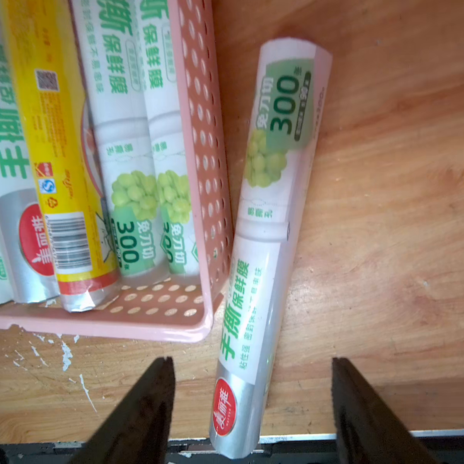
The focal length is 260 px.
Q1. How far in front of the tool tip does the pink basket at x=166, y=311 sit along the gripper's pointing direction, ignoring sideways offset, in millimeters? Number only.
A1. 78

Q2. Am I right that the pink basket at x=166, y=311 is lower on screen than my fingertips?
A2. no

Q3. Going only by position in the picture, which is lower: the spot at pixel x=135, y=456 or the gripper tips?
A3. the spot at pixel x=135, y=456

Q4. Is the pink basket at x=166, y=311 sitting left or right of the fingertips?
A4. left

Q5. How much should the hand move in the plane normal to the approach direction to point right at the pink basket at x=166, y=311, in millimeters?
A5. left 67 / down 45

